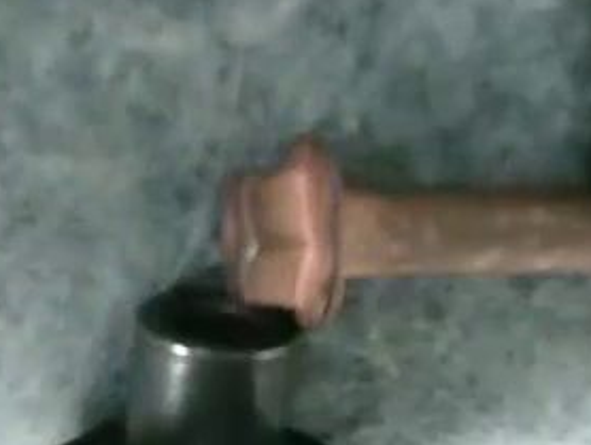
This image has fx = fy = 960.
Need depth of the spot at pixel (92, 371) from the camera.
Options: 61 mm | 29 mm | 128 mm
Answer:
128 mm
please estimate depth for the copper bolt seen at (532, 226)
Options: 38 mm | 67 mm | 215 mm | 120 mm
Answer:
120 mm
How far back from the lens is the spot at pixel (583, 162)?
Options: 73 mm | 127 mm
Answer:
127 mm
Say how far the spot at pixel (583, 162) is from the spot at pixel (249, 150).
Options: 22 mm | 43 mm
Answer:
43 mm
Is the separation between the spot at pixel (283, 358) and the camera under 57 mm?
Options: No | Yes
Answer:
No
